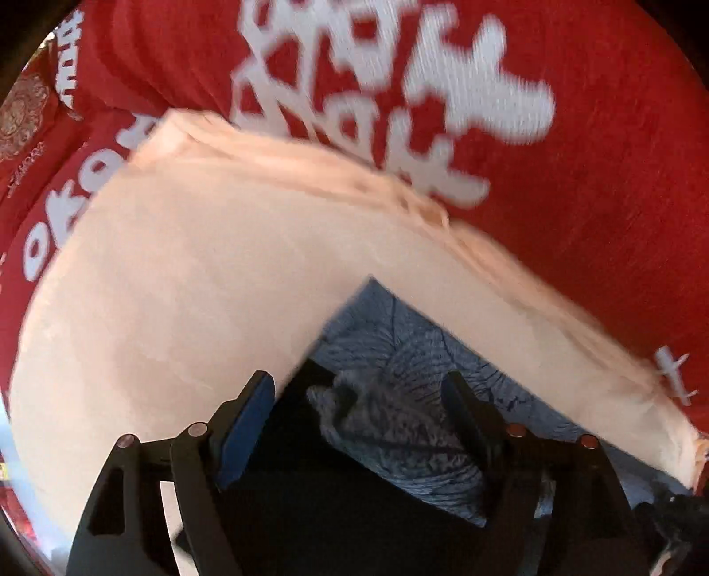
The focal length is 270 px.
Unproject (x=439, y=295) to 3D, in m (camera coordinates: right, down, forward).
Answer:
(0.054, -0.004, 0.174)

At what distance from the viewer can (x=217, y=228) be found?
167mm

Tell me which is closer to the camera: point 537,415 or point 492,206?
point 492,206

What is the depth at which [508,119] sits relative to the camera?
81 millimetres

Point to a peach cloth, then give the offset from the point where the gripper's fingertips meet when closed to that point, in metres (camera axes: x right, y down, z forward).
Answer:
(186,275), offset (-0.112, -0.052, 0.024)

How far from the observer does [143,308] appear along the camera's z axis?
0.144 meters

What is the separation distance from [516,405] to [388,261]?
0.132 m

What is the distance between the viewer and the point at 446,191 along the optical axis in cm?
13.4

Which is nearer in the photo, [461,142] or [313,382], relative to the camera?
[461,142]

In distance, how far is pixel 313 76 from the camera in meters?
0.103

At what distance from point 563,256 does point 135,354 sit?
0.884 feet

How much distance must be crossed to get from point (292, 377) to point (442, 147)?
0.143 metres

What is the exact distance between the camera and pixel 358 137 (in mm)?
130

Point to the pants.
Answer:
(399,418)

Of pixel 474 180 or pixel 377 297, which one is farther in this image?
pixel 377 297

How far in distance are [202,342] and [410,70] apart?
0.588 feet

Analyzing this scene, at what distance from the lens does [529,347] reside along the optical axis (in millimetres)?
172

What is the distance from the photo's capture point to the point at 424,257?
0.591 ft

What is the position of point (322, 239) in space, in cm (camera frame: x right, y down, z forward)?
(-2.2, -4.0, 17.4)
